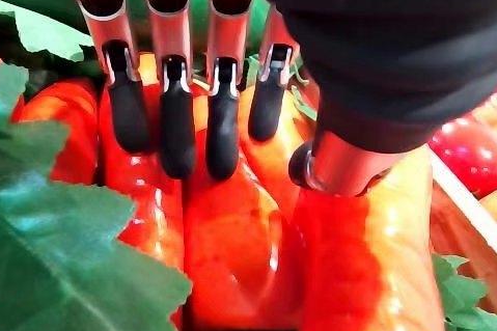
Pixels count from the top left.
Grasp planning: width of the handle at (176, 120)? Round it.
0.01 m.
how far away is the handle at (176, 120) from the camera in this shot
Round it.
0.11 m.
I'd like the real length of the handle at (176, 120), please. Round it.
0.05 m.
